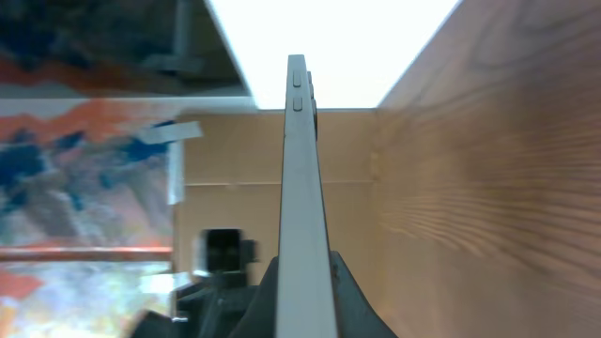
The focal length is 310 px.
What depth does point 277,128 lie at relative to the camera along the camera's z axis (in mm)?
920

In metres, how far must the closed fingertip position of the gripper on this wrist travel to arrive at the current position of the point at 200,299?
0.17

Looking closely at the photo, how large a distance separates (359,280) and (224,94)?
670mm

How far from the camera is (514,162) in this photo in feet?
1.03

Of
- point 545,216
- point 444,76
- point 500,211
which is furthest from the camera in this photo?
point 444,76

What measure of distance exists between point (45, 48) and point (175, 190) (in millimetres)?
592

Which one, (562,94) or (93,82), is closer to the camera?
(562,94)

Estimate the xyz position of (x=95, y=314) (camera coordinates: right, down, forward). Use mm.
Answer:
(-588, 426, 876)

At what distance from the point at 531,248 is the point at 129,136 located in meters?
0.99

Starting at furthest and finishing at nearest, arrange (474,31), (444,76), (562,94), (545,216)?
1. (444,76)
2. (474,31)
3. (545,216)
4. (562,94)

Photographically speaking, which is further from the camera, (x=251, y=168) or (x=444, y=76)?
(x=251, y=168)

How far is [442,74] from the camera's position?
0.47 metres

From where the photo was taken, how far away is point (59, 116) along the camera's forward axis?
936 mm

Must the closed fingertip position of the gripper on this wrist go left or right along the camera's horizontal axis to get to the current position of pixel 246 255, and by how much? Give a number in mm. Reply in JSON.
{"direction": "left", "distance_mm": 49}

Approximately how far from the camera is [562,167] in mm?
258

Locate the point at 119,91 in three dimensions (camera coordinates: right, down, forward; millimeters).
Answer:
(-543, -232, 923)

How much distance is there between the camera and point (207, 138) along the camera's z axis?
92.4cm

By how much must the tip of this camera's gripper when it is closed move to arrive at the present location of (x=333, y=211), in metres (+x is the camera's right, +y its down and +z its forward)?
(0.104, 0.093, 0.786)

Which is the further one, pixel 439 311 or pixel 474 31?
pixel 439 311

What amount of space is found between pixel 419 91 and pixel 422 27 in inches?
4.63

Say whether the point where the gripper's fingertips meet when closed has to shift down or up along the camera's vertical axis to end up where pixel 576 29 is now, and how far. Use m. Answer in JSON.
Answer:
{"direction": "up", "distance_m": 0.146}

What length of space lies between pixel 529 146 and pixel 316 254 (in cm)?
31.6

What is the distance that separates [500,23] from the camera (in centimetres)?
33.3

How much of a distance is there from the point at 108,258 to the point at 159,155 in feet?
1.10

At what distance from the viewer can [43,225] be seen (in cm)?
90.2

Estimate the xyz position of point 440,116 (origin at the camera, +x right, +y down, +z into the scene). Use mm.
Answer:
(226, -80, 478)

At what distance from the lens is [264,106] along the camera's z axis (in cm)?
91.9
